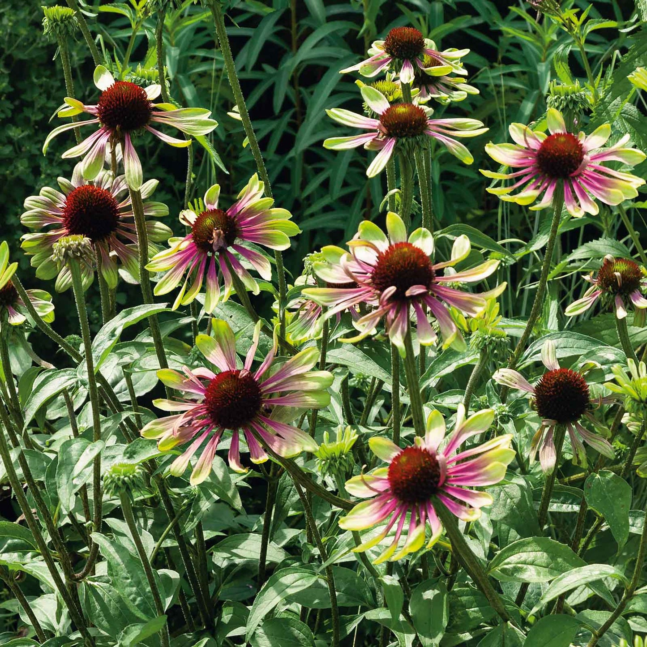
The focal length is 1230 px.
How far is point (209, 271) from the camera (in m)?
0.693
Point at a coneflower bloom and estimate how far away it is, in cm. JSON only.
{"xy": [400, 281], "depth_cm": 60.5}
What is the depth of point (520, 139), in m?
0.728
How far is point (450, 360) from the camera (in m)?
0.752
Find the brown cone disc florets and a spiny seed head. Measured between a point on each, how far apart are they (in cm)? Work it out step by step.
Brown cone disc florets: at (233, 399), depth ≈ 64.3 cm
Spiny seed head: at (402, 269), depth ≈ 60.3 cm
Difference in the image plane ≈ 10.9 cm
Depth difference = 64.3 − 60.3 = 4.0 cm
Straight-line distance = √(difference in the image plane² + depth difference²) = √(10.9² + 4.0²) = 11.6 cm
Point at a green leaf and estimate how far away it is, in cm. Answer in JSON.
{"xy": [533, 560], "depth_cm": 67.3}
